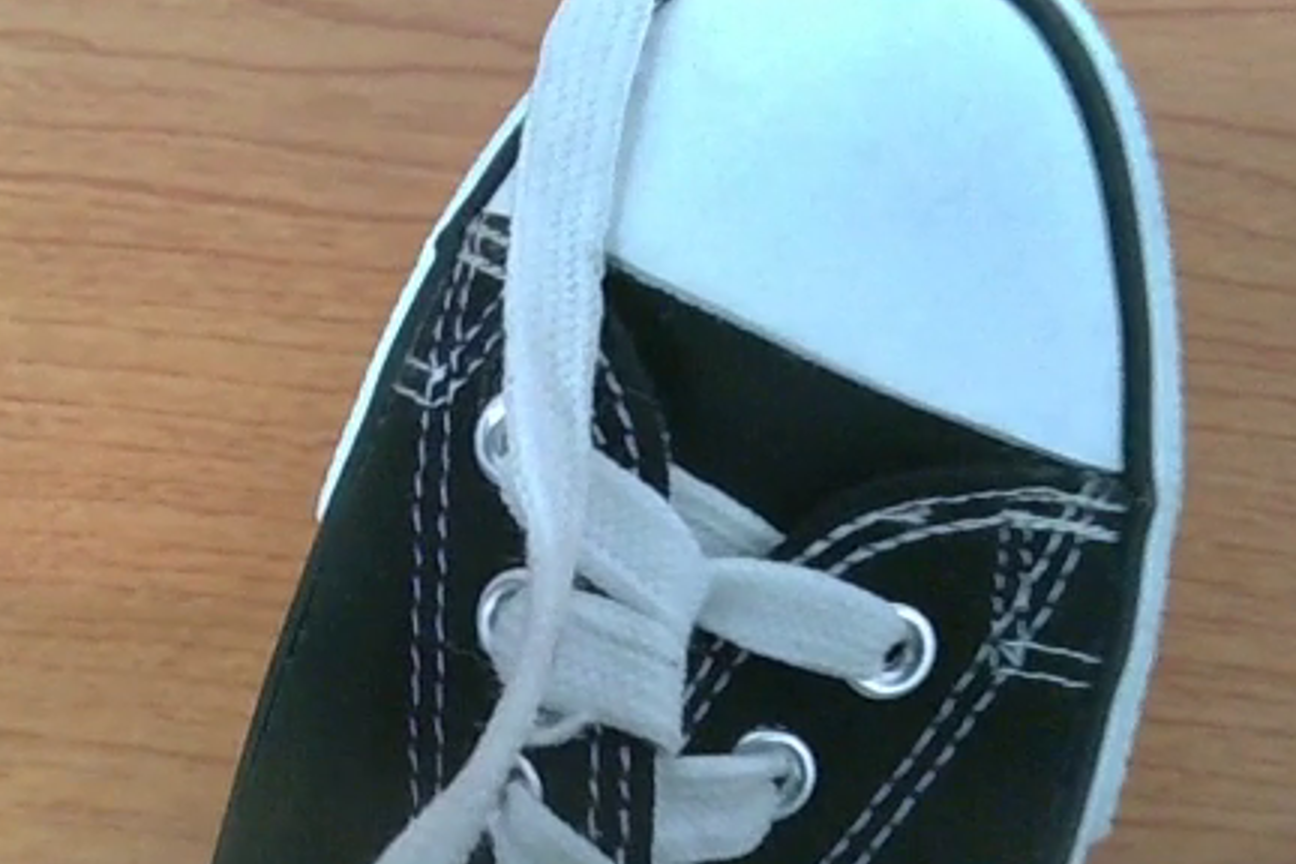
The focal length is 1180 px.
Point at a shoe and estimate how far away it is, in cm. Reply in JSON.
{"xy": [697, 718], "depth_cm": 10.8}
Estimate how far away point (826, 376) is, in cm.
11.0
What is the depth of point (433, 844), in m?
0.097
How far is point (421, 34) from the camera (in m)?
0.157
